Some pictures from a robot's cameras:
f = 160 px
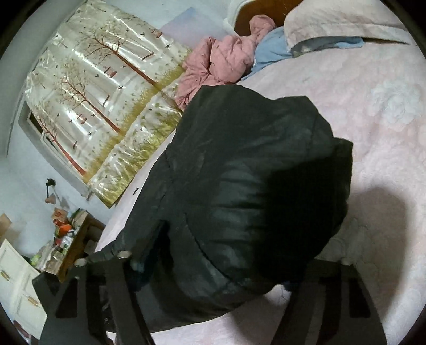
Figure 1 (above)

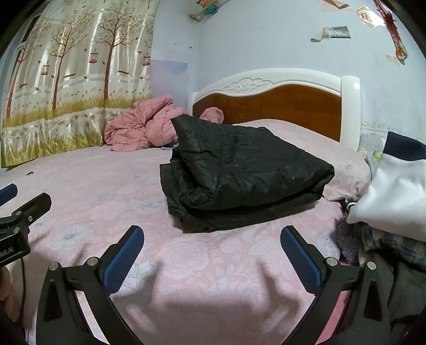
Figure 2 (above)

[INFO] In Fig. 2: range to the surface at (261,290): 125 mm.
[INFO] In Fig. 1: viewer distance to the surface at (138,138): 1249 mm.
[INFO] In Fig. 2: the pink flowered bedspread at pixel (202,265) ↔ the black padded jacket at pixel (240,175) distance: 117 mm.
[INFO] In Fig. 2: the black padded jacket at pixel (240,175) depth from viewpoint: 204 mm.
